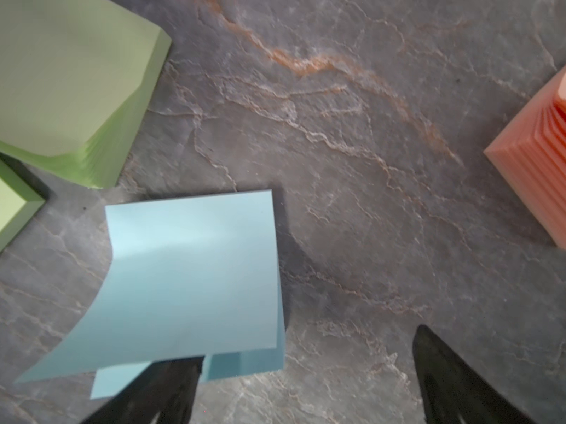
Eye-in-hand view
Q: Given 200mm, is the point at (36, 352) nearer the camera than that?
A: yes
Q: Given 200mm, is the point at (261, 185) nearer the camera than that?
A: yes
Q: Given 70mm, is the point at (526, 376) nearer the camera than that?
A: no
